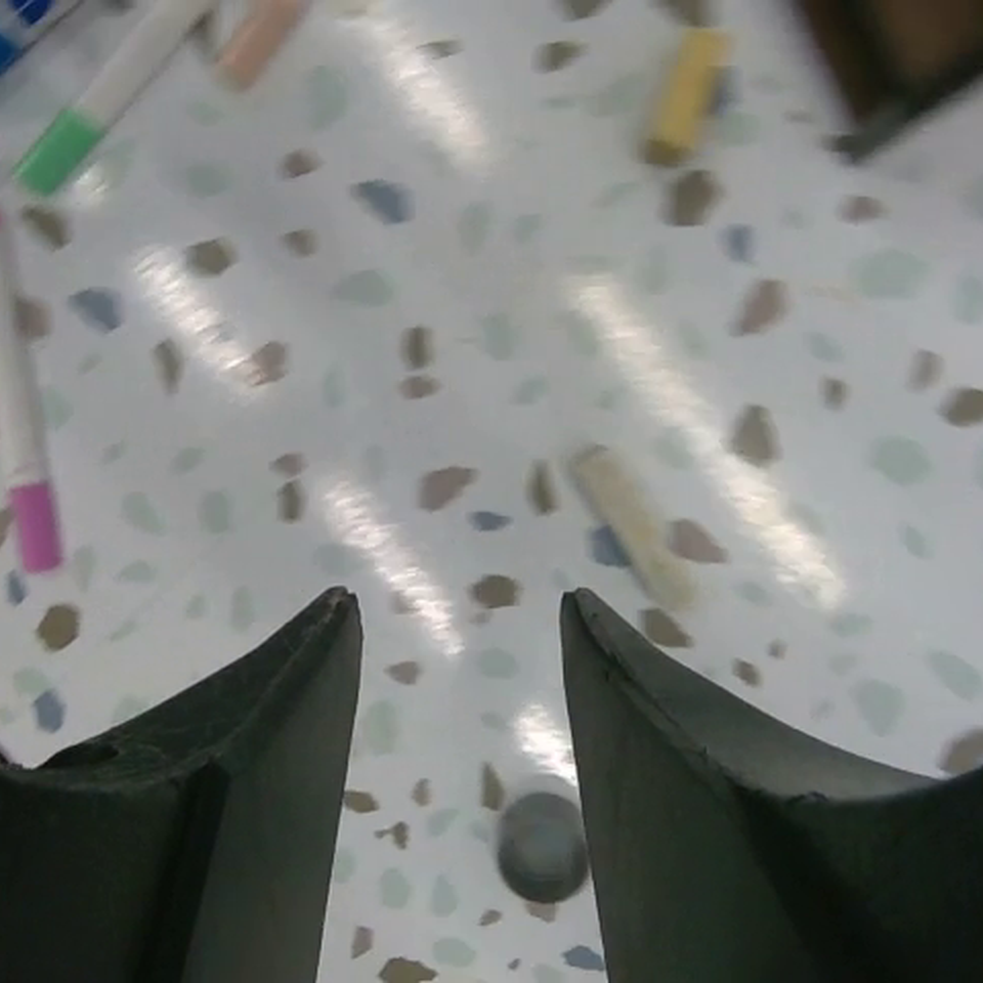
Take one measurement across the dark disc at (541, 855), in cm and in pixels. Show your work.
Actual span ≈ 4.0 cm
Edge pixels: (541, 791), (541, 902)
Apparent span = 902 − 791 = 111 px
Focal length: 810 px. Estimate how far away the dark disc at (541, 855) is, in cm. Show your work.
Depth = focal length × actual span / apparent span = 810 × 4.0 / 111 = 29.2 cm
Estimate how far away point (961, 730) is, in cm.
26.6
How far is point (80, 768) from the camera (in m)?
0.064
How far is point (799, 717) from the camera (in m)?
0.270
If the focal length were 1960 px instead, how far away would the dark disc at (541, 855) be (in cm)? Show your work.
Depth = focal length × actual span / apparent span = 1960 × 4.0 / 111 = 70.6 cm
